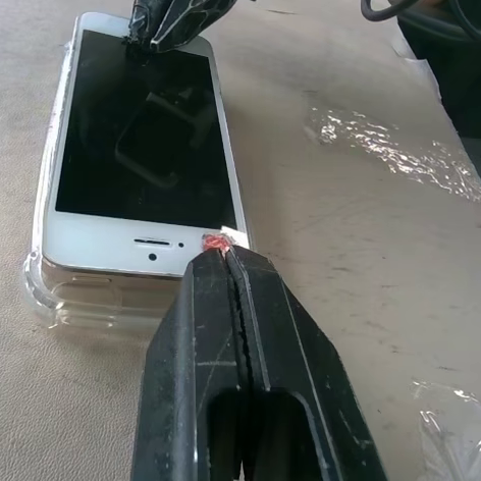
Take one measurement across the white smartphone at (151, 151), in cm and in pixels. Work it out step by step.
Real size ≈ 5.7 cm
Edges: (59, 136), (234, 165)
Size in the image = √((234 - 59)² + (165 - 136)²) = 177 px
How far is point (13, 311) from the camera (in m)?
0.099
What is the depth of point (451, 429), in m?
0.106
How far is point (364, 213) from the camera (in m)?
0.157
